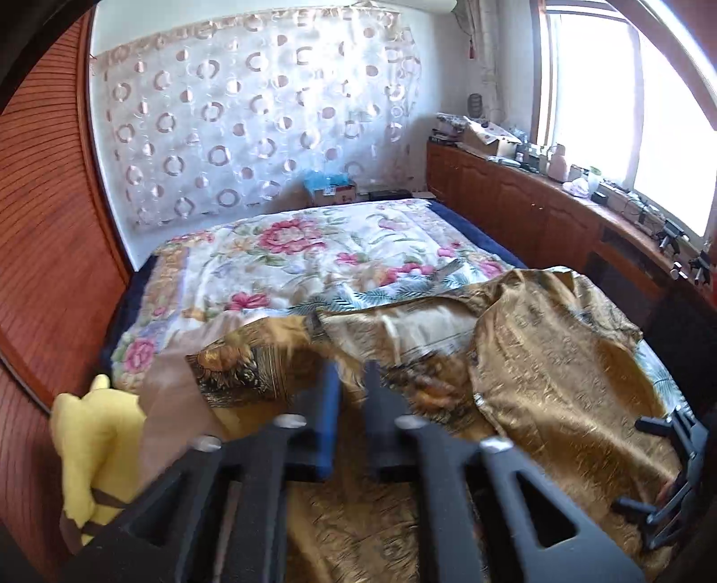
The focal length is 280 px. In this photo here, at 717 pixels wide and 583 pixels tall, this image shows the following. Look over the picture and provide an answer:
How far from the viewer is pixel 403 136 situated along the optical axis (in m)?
1.785

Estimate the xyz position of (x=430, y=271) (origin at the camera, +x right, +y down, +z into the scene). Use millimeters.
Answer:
(258, -100, 882)

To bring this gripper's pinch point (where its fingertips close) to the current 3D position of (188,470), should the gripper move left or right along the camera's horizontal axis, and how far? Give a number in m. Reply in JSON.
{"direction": "left", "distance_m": 0.042}

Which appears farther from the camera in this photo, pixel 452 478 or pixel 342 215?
pixel 342 215

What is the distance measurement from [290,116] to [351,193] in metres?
0.683

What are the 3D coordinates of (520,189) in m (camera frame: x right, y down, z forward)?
(0.960, -0.634, 1.267)

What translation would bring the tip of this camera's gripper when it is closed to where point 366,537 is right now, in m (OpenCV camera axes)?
(0.011, 0.135, 0.016)

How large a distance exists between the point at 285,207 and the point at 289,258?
42.20 inches

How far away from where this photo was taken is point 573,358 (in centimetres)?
26.0

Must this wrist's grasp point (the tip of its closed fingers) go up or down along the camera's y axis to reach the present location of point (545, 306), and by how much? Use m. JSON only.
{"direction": "up", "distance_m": 0.027}

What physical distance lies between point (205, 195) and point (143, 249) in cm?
64.7

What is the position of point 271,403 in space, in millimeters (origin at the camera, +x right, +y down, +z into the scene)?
(-61, 78, 197)

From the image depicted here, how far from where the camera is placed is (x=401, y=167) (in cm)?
194.7

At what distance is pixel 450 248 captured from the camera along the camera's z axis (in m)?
1.013

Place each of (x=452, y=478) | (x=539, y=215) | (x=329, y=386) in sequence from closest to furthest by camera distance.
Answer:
(x=452, y=478)
(x=329, y=386)
(x=539, y=215)

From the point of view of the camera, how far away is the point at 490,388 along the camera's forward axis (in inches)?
9.38

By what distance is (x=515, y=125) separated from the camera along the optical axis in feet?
4.671

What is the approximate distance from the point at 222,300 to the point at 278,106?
1.414 metres

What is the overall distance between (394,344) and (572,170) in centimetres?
166.3

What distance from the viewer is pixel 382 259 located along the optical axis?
940mm

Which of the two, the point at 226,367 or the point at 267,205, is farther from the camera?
the point at 267,205

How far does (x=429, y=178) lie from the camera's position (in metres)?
2.050

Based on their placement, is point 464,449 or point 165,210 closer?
point 464,449

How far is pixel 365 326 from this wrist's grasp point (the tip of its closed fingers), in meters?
0.182

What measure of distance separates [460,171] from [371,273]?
1361 mm

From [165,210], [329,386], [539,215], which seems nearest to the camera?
[329,386]

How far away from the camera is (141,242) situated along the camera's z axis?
1.576 m
